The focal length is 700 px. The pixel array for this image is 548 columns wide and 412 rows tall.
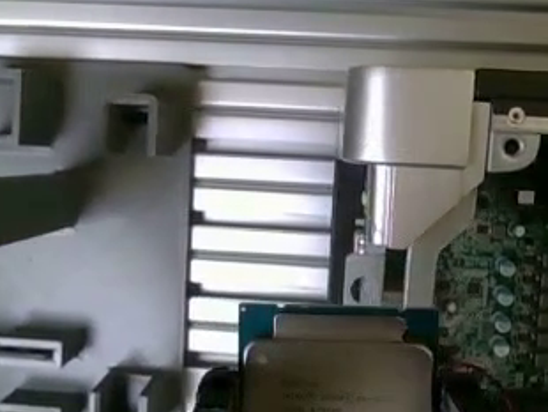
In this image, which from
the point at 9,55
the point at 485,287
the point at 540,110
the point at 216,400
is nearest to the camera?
the point at 216,400

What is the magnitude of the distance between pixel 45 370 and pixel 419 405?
29.1cm

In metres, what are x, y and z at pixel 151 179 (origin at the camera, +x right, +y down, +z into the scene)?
(-0.066, -0.014, 0.377)

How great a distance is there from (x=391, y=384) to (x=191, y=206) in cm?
24.8

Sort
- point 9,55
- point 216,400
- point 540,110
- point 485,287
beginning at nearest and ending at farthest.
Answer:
point 216,400 < point 540,110 < point 485,287 < point 9,55

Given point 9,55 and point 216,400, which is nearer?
point 216,400

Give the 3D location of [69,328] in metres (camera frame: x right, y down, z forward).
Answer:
(-0.112, 0.067, 0.384)

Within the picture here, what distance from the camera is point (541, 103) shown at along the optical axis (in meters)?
0.204

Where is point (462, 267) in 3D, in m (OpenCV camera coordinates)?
(0.097, 0.032, 0.358)

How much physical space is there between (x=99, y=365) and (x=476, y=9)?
28.1 cm

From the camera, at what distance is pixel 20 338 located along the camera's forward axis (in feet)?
1.191

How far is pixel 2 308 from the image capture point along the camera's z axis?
0.385m

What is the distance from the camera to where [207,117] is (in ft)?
1.241

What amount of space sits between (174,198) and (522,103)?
216mm

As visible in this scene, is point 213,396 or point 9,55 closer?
point 213,396

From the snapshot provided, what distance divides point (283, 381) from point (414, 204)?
0.083 m

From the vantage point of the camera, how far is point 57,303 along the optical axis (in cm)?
38.3

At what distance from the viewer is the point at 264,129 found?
0.376 metres

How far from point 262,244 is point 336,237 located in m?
0.044

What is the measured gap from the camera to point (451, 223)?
221 millimetres

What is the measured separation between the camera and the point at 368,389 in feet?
0.481

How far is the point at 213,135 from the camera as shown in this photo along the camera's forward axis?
14.91 inches

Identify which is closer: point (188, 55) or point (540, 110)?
point (540, 110)
